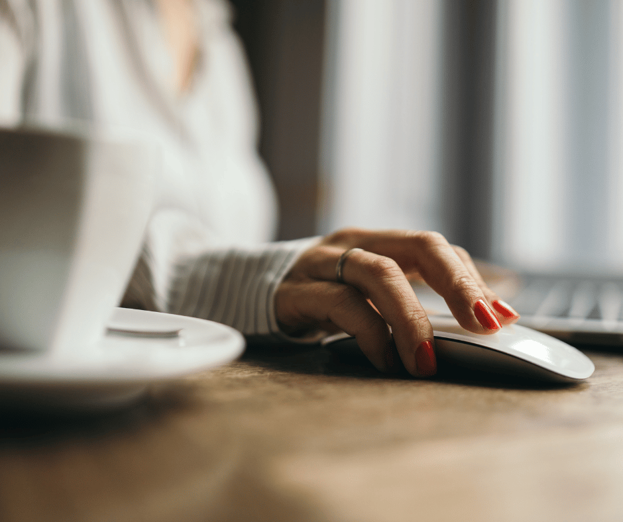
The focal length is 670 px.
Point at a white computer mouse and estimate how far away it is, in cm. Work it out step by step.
Position in the image: (497, 352)
Edges: (328, 338), (592, 364)
Span in the image = sqrt((592 - 328)^2 + (364 - 338)^2) = 265 px
True span ≈ 10.3 cm
Depth = focal length * true span / span in the image = 670 * 10.3 / 265 = 26.0 cm
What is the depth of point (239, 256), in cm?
36.6
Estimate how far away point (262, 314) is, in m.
0.329
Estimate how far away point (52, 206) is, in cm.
20.0
